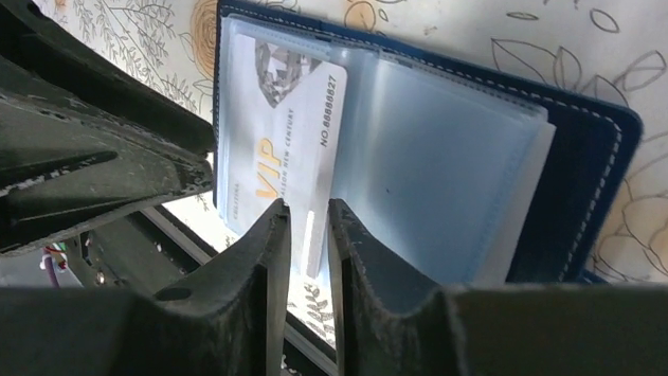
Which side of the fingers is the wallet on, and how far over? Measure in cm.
4.4 to the right
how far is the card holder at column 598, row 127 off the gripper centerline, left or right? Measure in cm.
7.1 to the right
